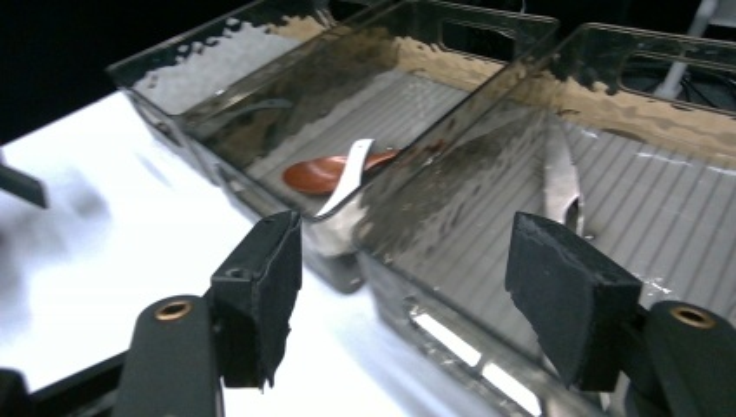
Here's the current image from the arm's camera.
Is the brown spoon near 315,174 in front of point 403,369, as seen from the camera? nope
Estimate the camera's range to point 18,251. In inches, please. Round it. Its depth is about 13 inches.
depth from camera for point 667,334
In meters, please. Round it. Maybe 0.06 meters.
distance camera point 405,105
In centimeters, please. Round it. It's roughly 38 centimeters from the lens.
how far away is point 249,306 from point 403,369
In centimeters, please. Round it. That's roughly 16 centimeters.
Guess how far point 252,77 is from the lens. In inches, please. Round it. It's 12 inches away.
